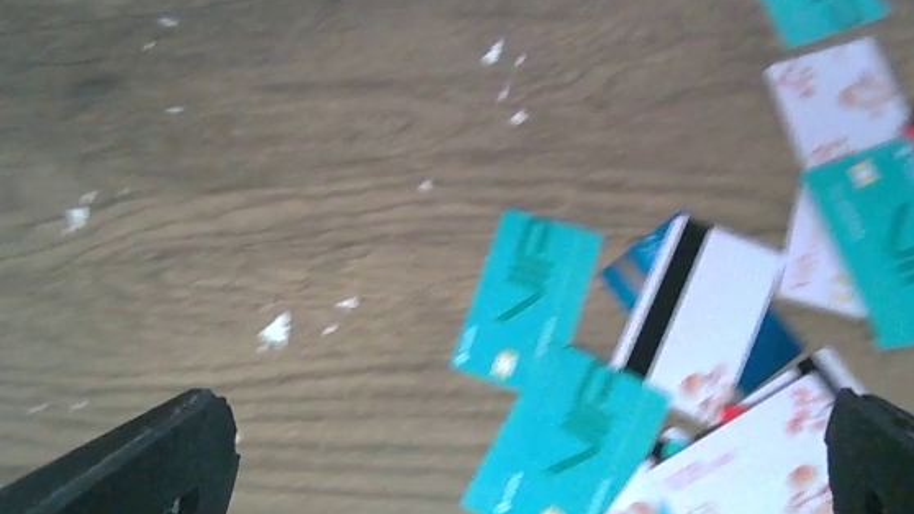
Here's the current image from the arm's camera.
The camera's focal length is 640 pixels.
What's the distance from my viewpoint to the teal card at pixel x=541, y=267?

Close to 32.4 centimetres.

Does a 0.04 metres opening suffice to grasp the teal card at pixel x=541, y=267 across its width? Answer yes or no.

No

